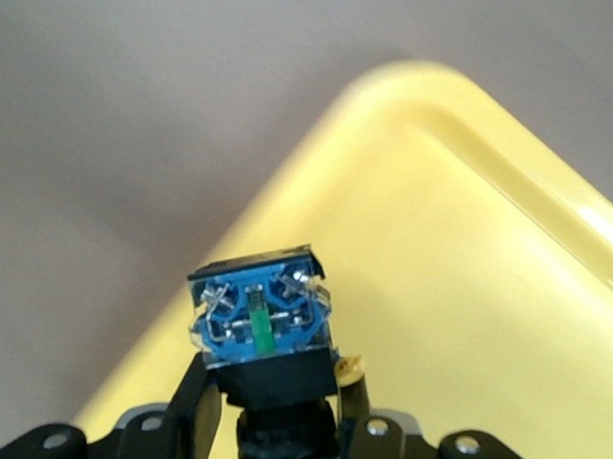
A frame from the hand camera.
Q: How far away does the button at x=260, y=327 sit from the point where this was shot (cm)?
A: About 13.2 centimetres.
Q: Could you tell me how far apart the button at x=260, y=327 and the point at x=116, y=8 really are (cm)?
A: About 17.4 centimetres.
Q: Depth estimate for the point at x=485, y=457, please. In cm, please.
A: About 10.6 centimetres.
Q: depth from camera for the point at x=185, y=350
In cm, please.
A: About 23.4 centimetres.
